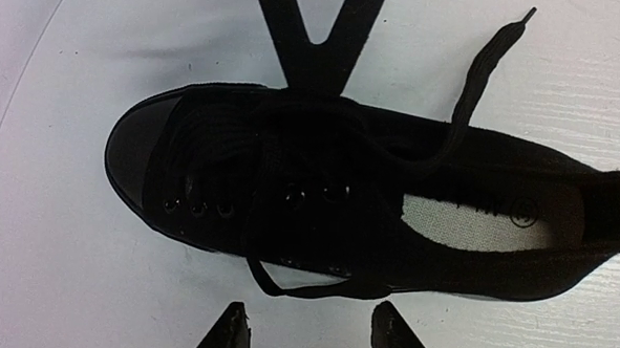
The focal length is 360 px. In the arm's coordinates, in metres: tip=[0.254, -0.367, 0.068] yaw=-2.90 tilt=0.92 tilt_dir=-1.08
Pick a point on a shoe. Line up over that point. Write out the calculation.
Shoe: pixel (384, 200)
Where the gripper would land: (361, 304)
Error right in the image ≈ 0.020 m
Error up in the image ≈ 0.034 m
Image right, in the arm's axes = (cos(yaw), sin(yaw)) = (cos(-2.90), sin(-2.90)) = (-0.971, -0.239)
Image up, in the arm's axes = (-sin(yaw), cos(yaw)) = (0.239, -0.971)
Move = error right × image right + error up × image up = 0.020 × (-0.971, -0.239) + 0.034 × (0.239, -0.971) = (-0.011, -0.038) m
New position = tip + move = (0.254, -0.367) + (-0.011, -0.038) = (0.243, -0.405) m
Length of the move = √((-0.011)² + (-0.038)²) = 0.040 m
Lined up to begin with (within 0.02 m)? 0.040 ≥ 0.02, so no
